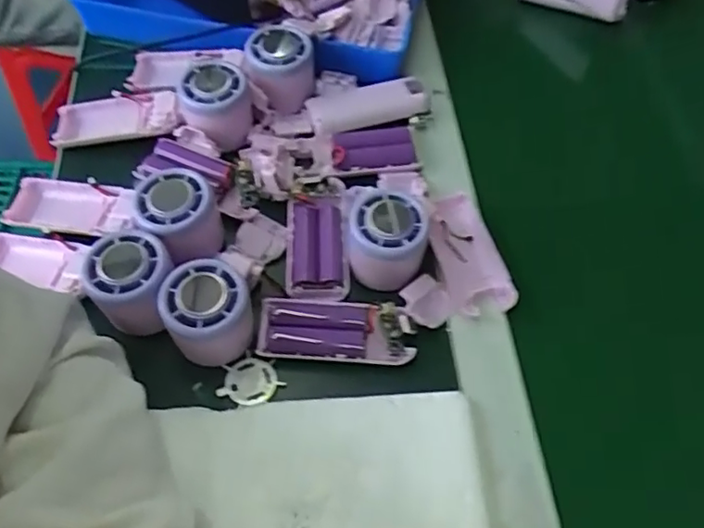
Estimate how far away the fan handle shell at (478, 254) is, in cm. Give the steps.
Edge pixels: (459, 193), (501, 311)
True size ≈ 9.3 cm
Size in the image = √((501 - 459)² + (311 - 193)²) = 125 px
Focal length ≈ 600 px
Distance from the camera = focal length × true size / size in the image = 600 × 9.3 / 125 = 44.6 cm
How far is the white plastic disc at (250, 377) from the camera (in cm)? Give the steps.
Edge pixels: (223, 384), (286, 384)
True size ≈ 4.3 cm
Size in the image = 286 - 223 = 63 px
Distance from the camera = focal length × true size / size in the image = 600 × 4.3 / 63 = 41.0 cm
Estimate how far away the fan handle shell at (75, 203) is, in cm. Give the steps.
Edge pixels: (9, 205), (131, 219)
True size ≈ 9.2 cm
Size in the image = √((131 - 9)² + (219 - 205)²) = 123 px
Distance from the camera = focal length × true size / size in the image = 600 × 9.2 / 123 = 44.9 cm
